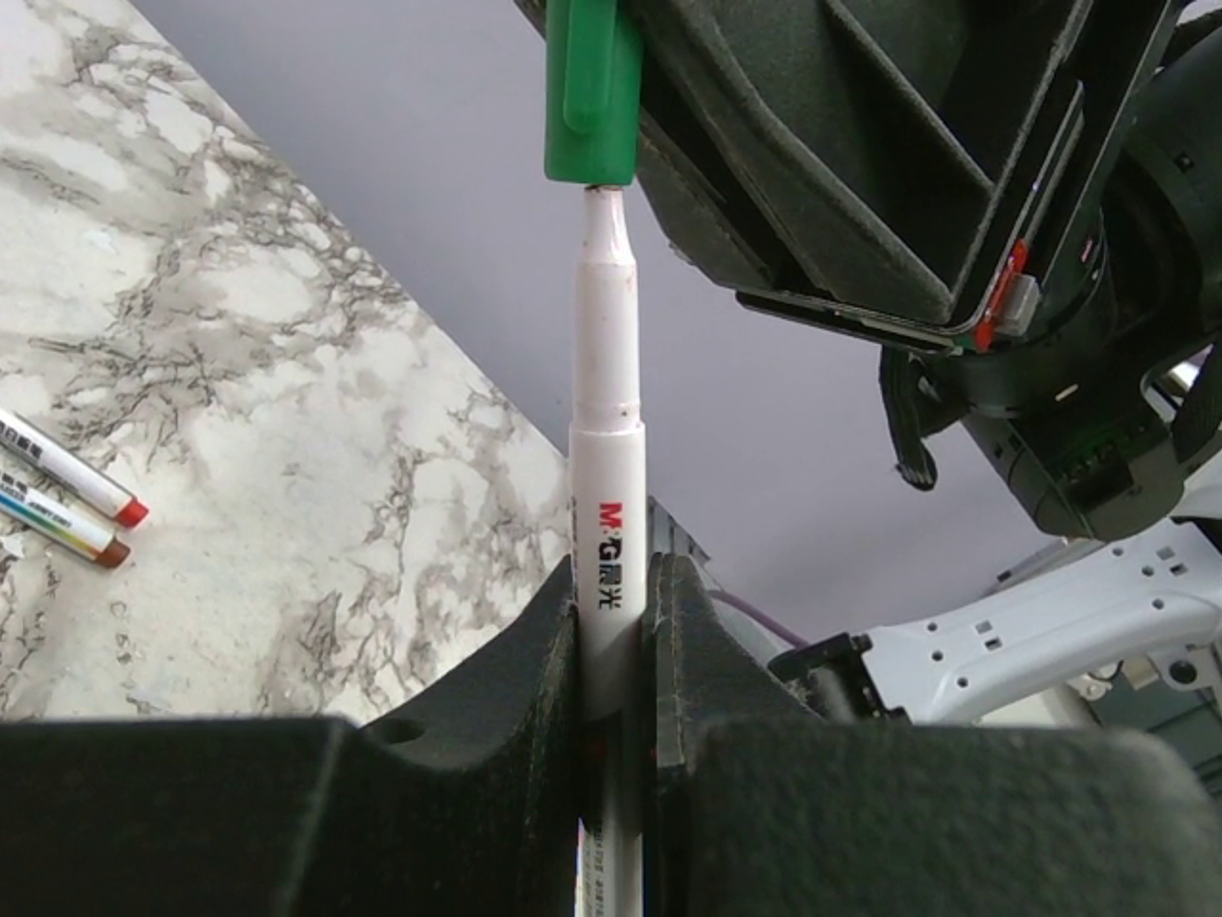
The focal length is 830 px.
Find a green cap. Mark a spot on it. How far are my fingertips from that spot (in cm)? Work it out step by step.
Where the fingertips would meet: pixel (622, 572), depth ≈ 14.9 cm
Green cap: pixel (596, 46), depth ≈ 9.1 cm
Forward = object depth − fingertip depth = 9.1 − 14.9 = -5.8 cm
Right of the fingertips ≈ 0.0 cm
Down from the fingertips ≈ -6.5 cm
Total distance = √(forward² + right² + down²) = √((-5.8)² + 0.0² + (-6.5)²) = 8.7 cm
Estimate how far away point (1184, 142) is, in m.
0.204
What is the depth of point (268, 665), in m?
0.323
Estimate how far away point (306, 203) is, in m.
0.562
